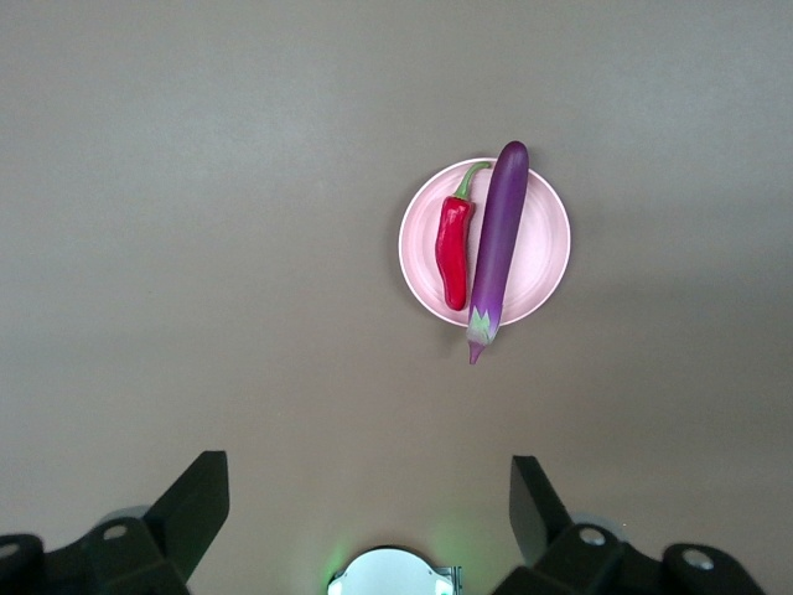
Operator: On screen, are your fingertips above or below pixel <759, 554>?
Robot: above
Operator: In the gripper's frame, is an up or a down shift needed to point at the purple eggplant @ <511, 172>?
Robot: up
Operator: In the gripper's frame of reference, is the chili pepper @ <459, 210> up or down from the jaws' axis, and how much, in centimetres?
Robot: up: 13.2
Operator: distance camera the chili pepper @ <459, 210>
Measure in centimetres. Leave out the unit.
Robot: 53.3
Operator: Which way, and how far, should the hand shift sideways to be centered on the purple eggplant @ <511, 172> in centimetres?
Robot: right: 12.5
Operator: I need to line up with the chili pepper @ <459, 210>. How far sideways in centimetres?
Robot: right: 7.5
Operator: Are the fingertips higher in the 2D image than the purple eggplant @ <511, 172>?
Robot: no
